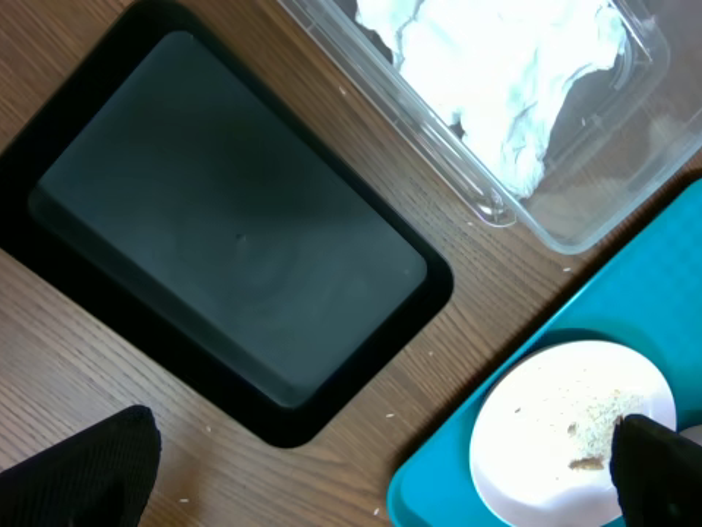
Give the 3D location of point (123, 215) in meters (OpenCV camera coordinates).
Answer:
(-0.159, -0.033, 0.347)

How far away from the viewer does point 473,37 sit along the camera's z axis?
32.1 cm

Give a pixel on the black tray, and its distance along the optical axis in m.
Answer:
[212,249], 0.356 m

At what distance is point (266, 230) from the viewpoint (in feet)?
1.163

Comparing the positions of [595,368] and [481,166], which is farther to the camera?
[595,368]

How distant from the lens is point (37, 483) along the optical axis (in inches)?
2.63

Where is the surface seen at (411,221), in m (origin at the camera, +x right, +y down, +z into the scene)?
(0.047, -0.032, 0.360)

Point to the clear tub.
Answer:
(620, 192)

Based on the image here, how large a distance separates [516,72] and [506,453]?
0.311m

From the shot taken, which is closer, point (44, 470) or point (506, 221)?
point (44, 470)

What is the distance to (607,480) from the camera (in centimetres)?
41.7

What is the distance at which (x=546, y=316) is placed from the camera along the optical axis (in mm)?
386

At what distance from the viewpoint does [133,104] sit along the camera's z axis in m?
0.329

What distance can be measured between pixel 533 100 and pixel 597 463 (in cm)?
32.3

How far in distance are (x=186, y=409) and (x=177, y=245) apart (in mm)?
130

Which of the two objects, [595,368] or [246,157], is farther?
[595,368]

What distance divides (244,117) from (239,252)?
0.314ft

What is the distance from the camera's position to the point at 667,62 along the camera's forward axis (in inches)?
13.22

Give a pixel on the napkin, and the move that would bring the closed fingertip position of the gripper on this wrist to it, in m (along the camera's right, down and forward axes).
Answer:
(503, 60), offset (0.101, -0.177, 0.231)

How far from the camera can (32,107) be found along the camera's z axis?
326 millimetres
